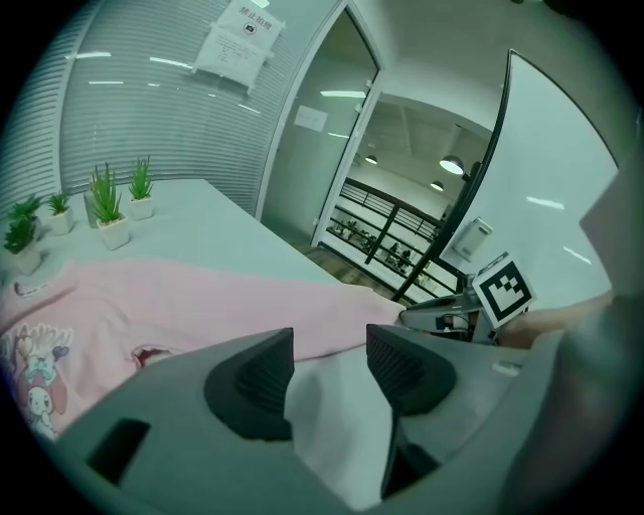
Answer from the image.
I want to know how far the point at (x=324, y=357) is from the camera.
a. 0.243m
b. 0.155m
b
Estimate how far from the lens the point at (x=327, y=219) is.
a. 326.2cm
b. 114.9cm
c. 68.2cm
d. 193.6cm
d
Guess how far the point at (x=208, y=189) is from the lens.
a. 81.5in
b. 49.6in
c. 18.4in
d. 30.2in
c
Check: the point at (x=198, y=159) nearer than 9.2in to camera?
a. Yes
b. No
b
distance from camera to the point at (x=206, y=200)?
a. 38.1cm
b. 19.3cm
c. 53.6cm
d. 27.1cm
a
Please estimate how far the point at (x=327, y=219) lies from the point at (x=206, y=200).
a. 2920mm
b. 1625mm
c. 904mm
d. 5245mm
b
